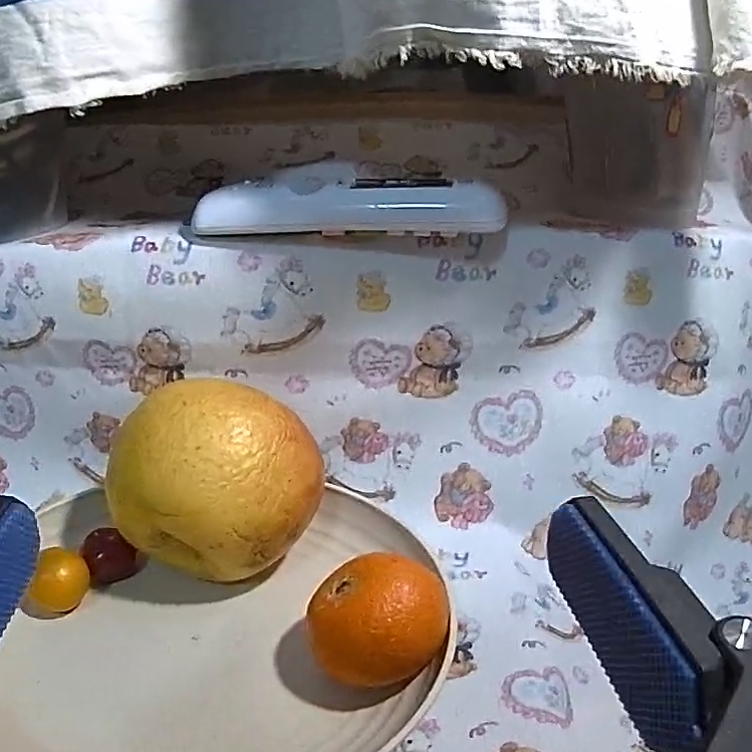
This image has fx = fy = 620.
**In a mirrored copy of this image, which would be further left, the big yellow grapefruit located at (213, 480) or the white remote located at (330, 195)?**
the white remote

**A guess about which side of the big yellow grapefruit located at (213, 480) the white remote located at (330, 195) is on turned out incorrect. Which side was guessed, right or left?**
left

